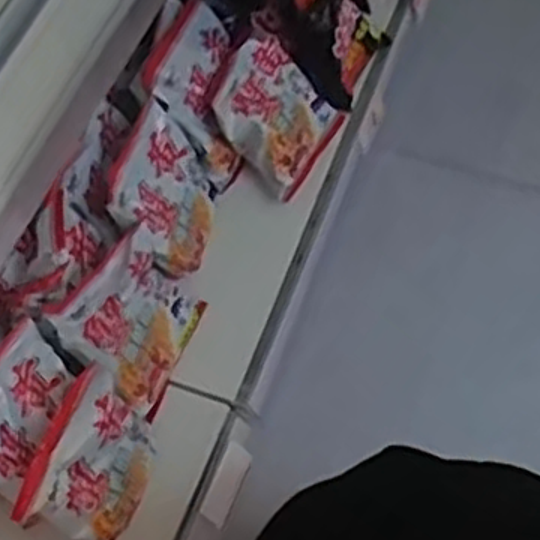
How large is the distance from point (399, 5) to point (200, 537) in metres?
0.656

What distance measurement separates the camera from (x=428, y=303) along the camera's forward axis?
1036 mm

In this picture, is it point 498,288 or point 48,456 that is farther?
point 498,288

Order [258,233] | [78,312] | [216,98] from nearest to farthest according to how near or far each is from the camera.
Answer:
1. [78,312]
2. [216,98]
3. [258,233]

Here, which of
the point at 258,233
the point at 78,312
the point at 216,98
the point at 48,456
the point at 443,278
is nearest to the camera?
the point at 48,456

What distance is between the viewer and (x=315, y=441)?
1.000m

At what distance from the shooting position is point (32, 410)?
0.690 metres

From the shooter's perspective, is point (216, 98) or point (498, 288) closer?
point (216, 98)

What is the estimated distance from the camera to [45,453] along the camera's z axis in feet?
2.110

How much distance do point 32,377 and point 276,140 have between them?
343mm

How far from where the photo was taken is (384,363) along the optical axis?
1029 millimetres

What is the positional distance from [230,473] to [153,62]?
1.249 ft

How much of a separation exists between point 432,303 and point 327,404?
0.164 metres

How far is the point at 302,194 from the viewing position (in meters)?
0.918

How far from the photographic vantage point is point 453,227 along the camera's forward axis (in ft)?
3.542

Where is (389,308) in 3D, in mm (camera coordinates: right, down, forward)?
(131, 43, 1021)

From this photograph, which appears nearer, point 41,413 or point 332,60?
point 41,413

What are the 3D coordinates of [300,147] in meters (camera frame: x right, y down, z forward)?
(0.029, -0.119, 0.915)

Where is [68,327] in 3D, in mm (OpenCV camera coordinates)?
(-160, 46, 720)

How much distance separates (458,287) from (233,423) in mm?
368

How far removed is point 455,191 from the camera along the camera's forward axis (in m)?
1.108

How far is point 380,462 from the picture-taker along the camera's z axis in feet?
2.185

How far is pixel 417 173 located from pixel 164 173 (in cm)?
38.2
